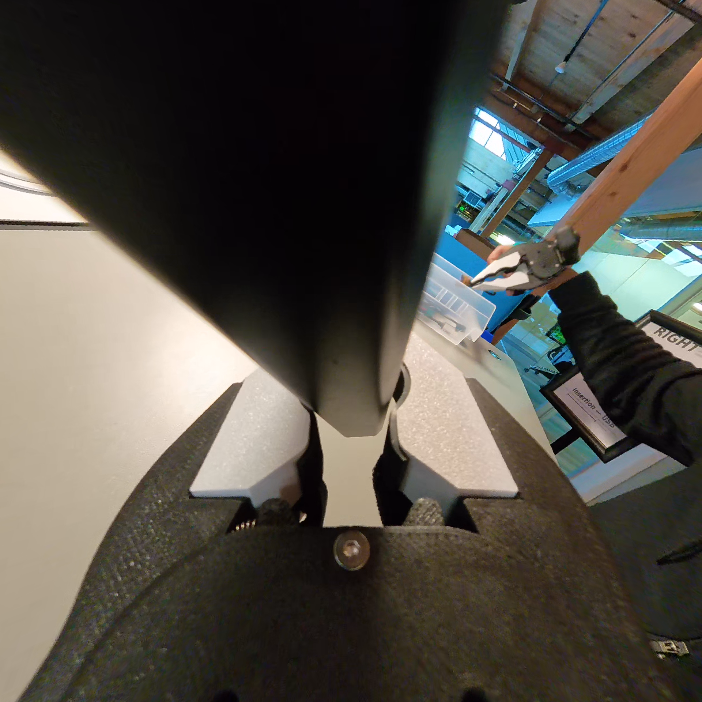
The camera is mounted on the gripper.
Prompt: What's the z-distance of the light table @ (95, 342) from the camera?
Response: The light table @ (95, 342) sits about 0.184 m away.

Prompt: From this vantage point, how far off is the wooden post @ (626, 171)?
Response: It's 1.374 m away.

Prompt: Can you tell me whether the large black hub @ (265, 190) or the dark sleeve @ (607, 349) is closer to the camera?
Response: The large black hub is nearer.

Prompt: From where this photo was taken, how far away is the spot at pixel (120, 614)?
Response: Its depth is about 0.046 m.

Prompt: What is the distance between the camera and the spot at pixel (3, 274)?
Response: Roughly 0.187 m from the viewpoint.

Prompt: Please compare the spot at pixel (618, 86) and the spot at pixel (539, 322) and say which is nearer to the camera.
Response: The closer one is the spot at pixel (618, 86).

